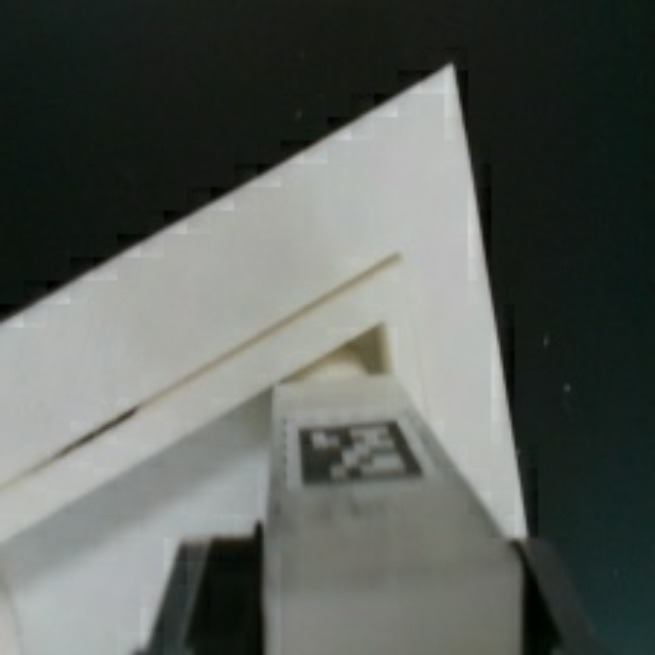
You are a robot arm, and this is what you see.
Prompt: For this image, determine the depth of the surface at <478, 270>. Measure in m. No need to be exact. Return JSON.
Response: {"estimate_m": 0.12}

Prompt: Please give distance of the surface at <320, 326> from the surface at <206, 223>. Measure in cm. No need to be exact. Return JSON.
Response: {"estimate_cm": 3}

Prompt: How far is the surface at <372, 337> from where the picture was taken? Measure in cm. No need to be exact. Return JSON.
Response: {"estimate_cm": 13}

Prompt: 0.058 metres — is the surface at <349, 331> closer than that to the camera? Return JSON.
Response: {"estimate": false}

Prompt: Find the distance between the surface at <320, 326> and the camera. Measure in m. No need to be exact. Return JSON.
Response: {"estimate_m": 0.12}

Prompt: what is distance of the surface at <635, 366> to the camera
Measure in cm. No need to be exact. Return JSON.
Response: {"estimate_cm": 16}

